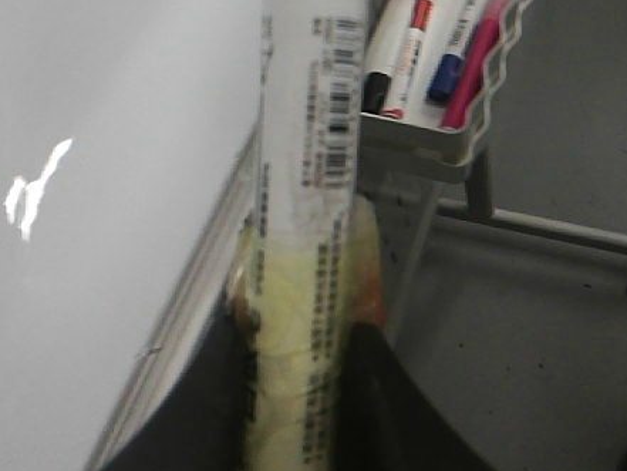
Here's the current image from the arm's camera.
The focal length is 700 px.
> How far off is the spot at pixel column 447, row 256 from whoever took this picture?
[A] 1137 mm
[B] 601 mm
[A] 1137 mm
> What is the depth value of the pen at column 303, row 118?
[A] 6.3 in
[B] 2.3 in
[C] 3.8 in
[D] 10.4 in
[C] 3.8 in
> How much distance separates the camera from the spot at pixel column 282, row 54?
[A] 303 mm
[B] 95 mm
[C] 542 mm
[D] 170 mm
[B] 95 mm
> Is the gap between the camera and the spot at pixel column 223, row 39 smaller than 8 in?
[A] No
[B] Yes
[A] No
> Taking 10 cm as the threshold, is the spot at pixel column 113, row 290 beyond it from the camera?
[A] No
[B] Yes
[B] Yes
